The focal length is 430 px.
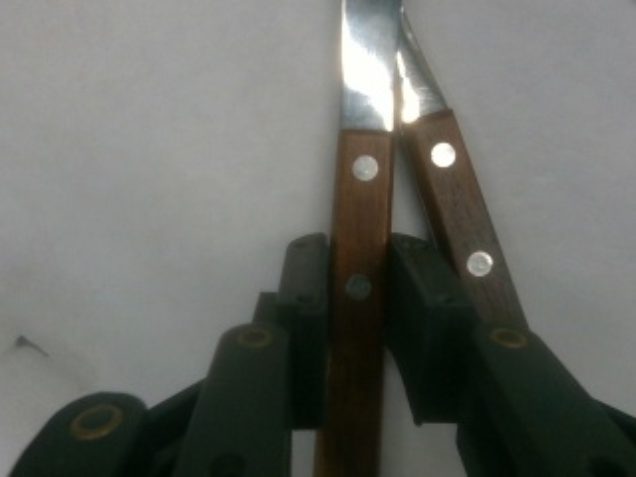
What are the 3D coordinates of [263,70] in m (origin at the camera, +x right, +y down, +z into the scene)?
(-0.014, -0.044, 0.112)

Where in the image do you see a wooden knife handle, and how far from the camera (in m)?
[362,297], 0.086 m

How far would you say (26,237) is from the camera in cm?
11.3

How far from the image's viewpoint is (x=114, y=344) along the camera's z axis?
11.3cm

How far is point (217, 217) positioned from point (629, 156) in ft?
0.354

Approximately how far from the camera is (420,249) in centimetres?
8.5

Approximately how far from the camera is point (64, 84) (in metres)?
0.113

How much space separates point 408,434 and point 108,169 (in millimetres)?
105

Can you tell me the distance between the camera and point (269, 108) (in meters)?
0.112

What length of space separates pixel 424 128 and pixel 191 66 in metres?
0.064

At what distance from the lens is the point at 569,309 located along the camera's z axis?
0.111 metres

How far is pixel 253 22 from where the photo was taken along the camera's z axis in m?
0.112

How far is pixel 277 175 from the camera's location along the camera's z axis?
0.369 ft

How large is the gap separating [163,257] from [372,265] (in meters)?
0.058

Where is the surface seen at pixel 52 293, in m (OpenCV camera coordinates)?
(-0.070, 0.014, 0.113)
